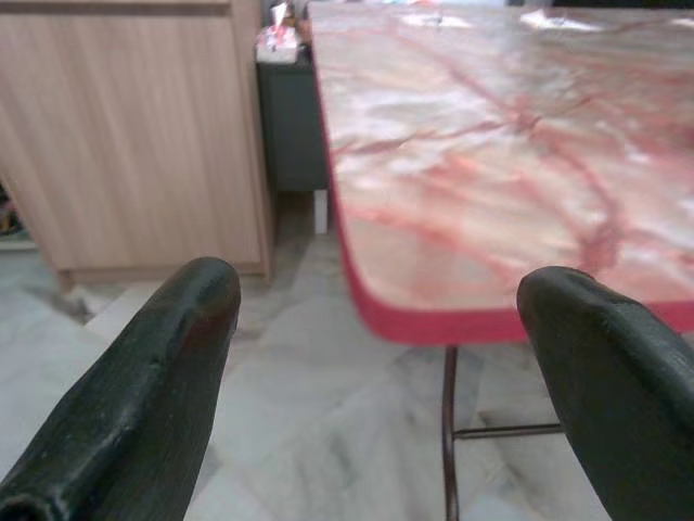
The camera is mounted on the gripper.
Prompt: depth from camera for the surface at <249, 122>
Report lengths in centimetres. Digits only.
Response: 95

Prompt: The surface at <418, 266> closer than 30 cm to the lens? (Y/N)
Response: Y.

Prompt: Farther one, the surface at <128, 230> or the surface at <586, 282>?
Response: surface at <128, 230>

Prompt: Give me the range from the camera to the surface at <86, 312>. Report lengths in centimetres. Digits only.
Response: 114

